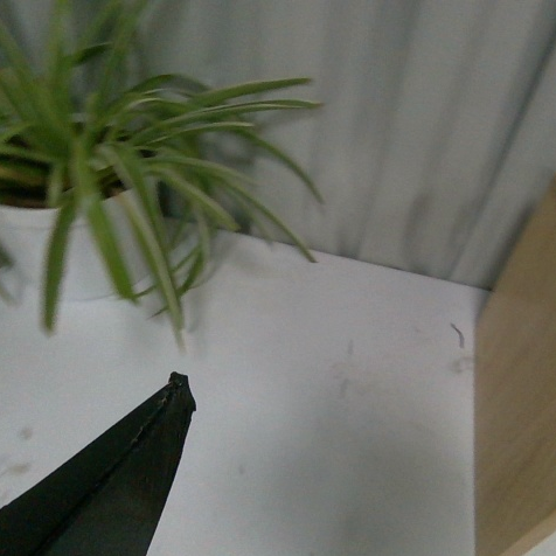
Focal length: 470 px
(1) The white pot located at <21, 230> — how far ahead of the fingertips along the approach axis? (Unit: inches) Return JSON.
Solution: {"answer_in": 11.7}
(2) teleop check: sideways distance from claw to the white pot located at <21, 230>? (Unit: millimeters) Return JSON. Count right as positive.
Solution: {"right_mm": -276}
